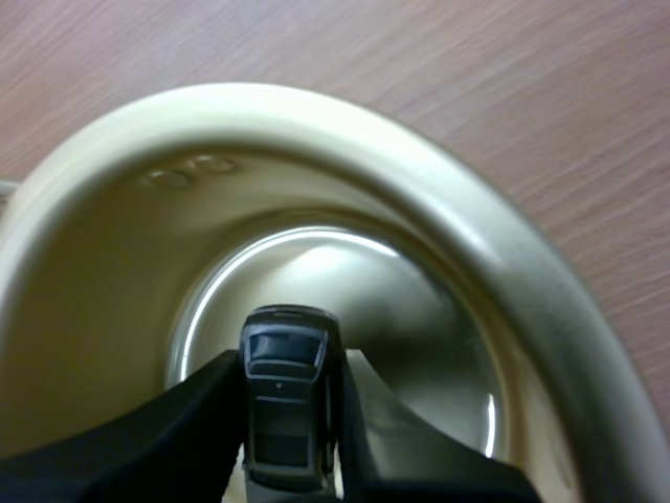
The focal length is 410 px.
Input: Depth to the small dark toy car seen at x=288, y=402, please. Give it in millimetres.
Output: 100 millimetres
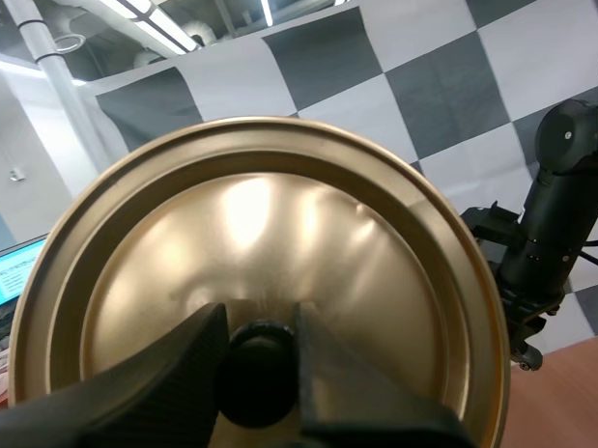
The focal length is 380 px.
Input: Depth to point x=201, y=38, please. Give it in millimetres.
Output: 4619 millimetres
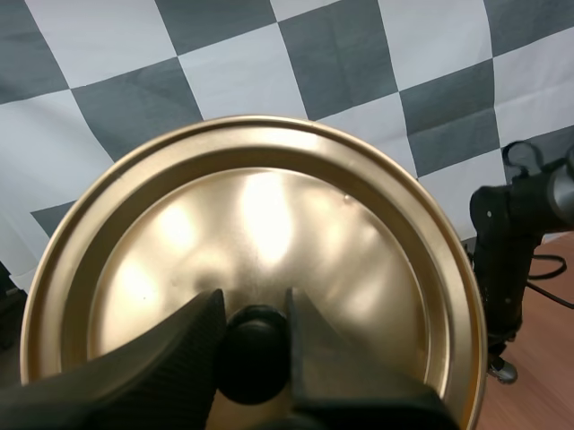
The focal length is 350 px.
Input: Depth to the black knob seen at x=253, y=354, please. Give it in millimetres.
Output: 110 millimetres
